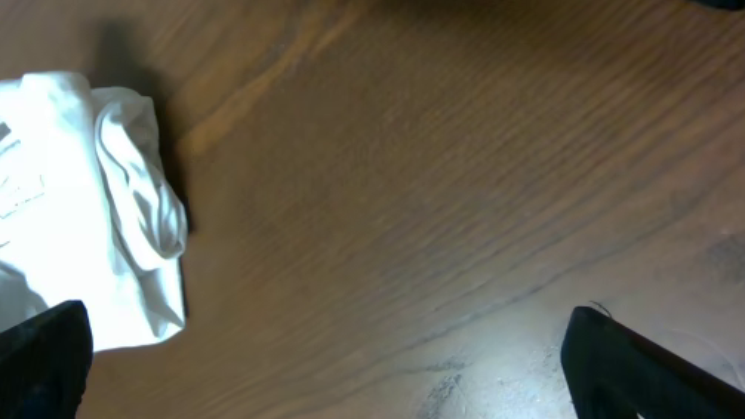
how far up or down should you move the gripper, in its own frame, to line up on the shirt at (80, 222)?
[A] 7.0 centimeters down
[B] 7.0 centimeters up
A
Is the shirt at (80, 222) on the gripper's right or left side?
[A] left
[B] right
A
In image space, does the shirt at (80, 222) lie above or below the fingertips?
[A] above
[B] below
A
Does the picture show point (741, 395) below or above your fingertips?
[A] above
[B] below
B
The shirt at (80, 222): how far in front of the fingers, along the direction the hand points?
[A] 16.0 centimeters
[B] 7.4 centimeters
A
